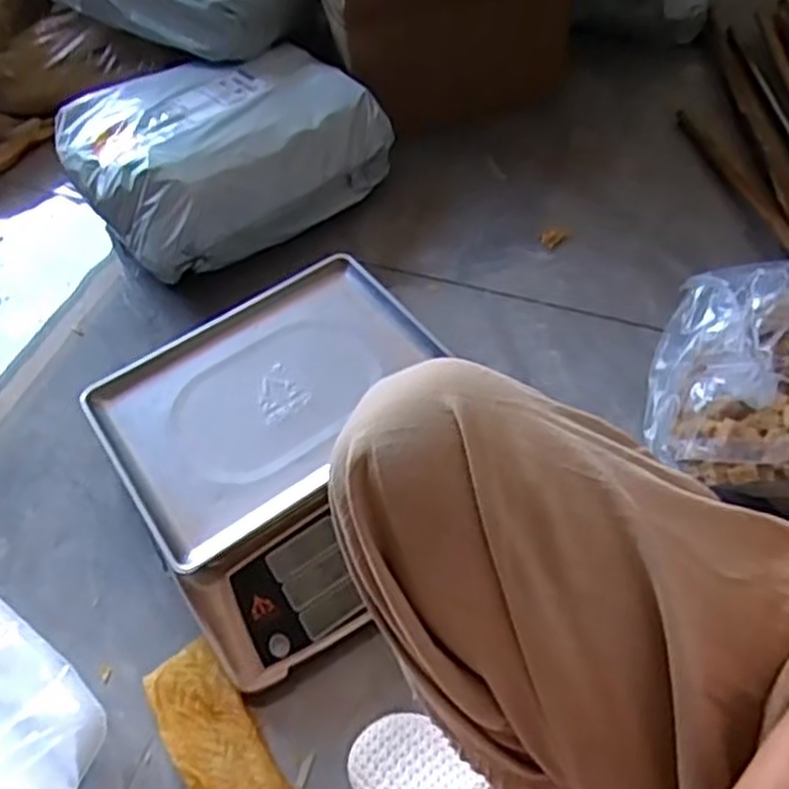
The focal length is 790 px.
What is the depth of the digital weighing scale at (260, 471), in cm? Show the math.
Opposite edges: (205, 324), (366, 624)
True size: about 34.7 cm
Size in pixels = sqrt((366 - 205)^2 + (624 - 324)^2) = 340 px
Distance from the camera = focal length * true size / size in pixels = 790 * 34.7 / 340 = 80.6 cm
